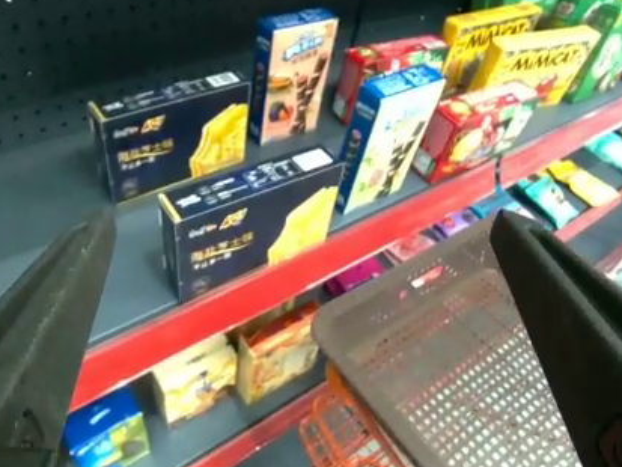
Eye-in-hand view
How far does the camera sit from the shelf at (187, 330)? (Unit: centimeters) 45.3 cm.
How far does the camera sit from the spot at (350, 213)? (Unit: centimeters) 56.7 cm.
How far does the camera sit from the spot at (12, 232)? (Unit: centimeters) 48.3 cm.
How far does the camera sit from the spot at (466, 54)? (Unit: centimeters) 75.8 cm.
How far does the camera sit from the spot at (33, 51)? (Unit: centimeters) 51.8 cm.
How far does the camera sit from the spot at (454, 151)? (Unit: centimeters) 60.0 cm.
